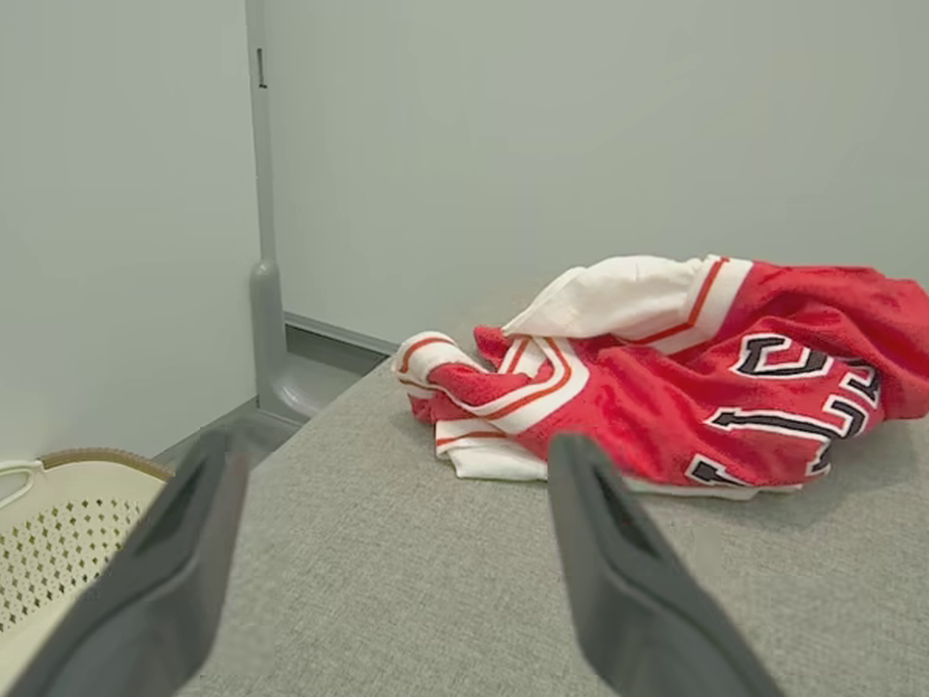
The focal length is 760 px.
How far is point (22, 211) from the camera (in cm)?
59.1
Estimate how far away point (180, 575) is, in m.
0.079
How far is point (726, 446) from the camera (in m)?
0.299
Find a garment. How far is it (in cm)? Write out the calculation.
Position in the image: (721, 364)
Edge pixels: (663, 491), (680, 262)
Apparent size = √((680 − 663)² + (491 − 262)²) = 230 px
Real size ≈ 10.0 cm
Depth = focal length × real size ÷ apparent size = 760 × 10.0 ÷ 230 = 33.0 cm
